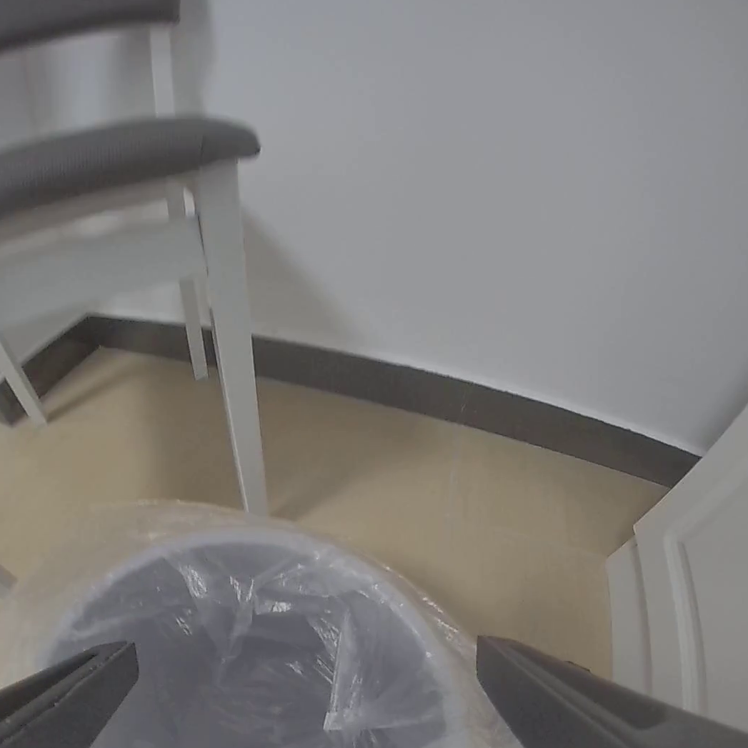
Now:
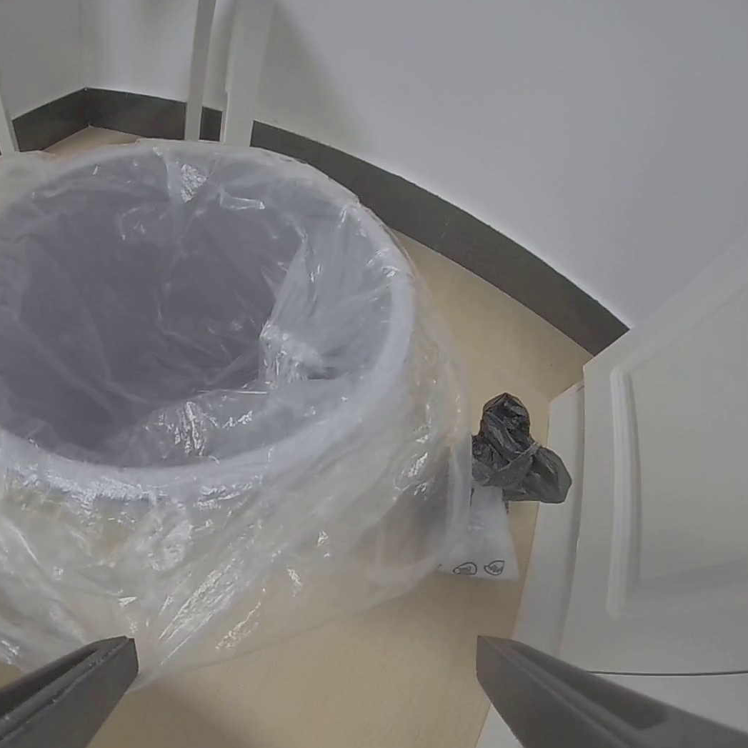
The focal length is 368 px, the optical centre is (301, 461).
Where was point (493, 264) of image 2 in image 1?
[517, 424]
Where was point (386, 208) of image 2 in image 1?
[398, 400]
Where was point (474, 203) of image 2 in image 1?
[486, 373]
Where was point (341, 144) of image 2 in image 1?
[342, 344]
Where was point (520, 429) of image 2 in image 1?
hidden
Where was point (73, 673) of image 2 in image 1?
on the gripper
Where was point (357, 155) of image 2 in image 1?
[360, 351]
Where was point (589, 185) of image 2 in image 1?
[597, 325]
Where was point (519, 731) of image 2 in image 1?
on the gripper
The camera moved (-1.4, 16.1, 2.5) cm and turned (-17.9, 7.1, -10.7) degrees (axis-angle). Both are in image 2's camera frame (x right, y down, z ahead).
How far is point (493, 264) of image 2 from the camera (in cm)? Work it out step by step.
In image 1: (517, 424)
Lens distortion: too large to triangulate
Depth ~ 54.6 cm
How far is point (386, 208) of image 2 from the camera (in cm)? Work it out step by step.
In image 1: (398, 400)
Lens distortion: too large to triangulate
Depth ~ 54.7 cm
